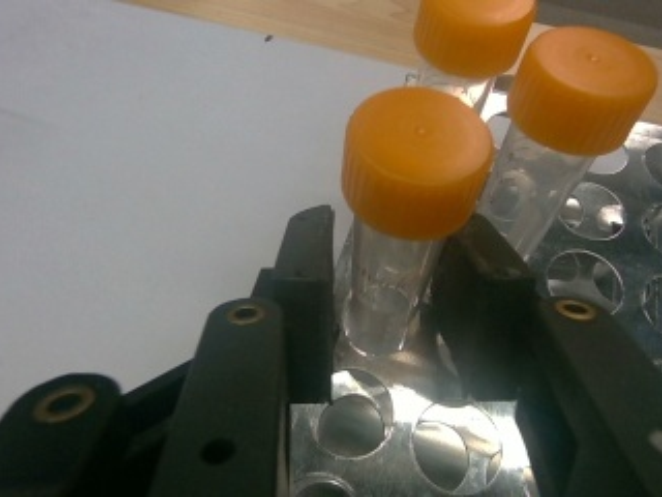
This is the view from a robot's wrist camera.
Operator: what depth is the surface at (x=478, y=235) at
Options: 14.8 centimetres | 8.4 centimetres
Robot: 8.4 centimetres
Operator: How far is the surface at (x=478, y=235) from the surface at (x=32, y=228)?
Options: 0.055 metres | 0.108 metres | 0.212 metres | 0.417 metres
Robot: 0.212 metres
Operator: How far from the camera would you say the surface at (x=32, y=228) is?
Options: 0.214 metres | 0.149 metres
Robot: 0.214 metres
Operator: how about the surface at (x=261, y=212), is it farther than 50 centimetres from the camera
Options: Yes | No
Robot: No
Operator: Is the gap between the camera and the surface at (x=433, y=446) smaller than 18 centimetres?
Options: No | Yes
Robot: Yes
